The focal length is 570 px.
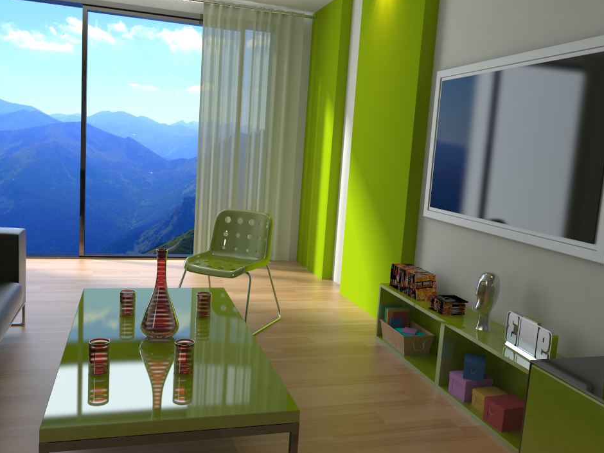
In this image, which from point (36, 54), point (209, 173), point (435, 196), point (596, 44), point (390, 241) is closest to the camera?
point (596, 44)

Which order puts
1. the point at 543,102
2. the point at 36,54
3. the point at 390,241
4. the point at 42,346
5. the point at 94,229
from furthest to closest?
1. the point at 94,229
2. the point at 36,54
3. the point at 390,241
4. the point at 42,346
5. the point at 543,102

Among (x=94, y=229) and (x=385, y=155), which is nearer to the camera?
(x=385, y=155)

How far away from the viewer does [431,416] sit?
272cm

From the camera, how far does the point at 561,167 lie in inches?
101

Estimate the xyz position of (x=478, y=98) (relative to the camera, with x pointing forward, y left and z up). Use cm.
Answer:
(320, -99, 72)

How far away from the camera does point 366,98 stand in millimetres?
4553

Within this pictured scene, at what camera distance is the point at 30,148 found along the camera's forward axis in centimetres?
1090

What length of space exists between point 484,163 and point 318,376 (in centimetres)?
148

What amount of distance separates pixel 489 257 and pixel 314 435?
1384 millimetres

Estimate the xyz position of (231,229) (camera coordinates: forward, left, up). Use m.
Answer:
(4.15, 0.51, -0.02)

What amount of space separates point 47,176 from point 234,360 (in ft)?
33.0

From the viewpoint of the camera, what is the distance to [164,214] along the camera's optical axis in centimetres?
1191

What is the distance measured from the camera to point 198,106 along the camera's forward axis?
38.4ft

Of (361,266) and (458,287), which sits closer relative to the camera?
(458,287)

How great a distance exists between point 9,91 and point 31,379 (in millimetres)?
9345

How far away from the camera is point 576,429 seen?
167 cm

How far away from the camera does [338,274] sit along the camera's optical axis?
5329 millimetres

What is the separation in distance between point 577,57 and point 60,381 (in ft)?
8.13

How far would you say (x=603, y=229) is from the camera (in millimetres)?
2323

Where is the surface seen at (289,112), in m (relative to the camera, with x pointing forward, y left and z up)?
(5.94, 0.13, 1.19)

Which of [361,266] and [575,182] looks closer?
[575,182]

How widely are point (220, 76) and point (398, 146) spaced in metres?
2.46
